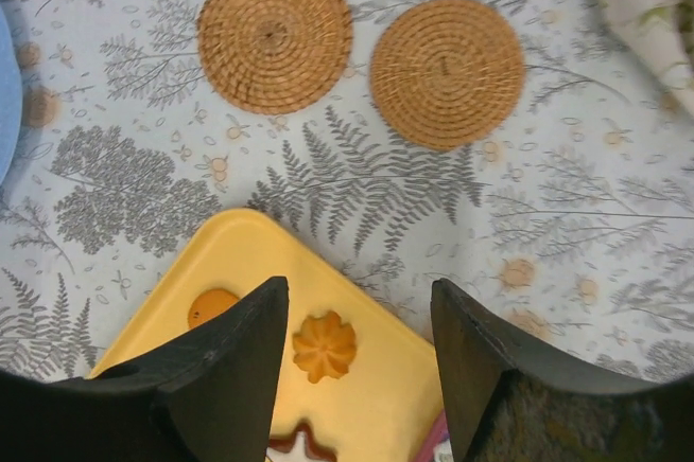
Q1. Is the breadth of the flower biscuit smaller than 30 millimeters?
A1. no

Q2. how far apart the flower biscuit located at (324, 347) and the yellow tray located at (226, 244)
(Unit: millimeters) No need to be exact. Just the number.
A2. 94

